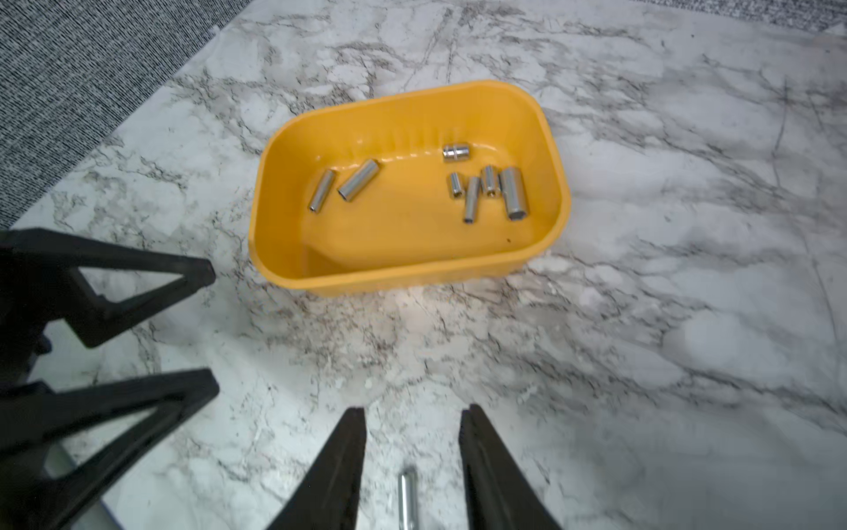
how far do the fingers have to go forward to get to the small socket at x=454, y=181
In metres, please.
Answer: 0.229 m along the approach axis.
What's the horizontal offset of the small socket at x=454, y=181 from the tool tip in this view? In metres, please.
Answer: 0.039 m right or so.
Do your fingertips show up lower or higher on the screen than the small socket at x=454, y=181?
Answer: In the image, the fingertips appear lower than the small socket at x=454, y=181.
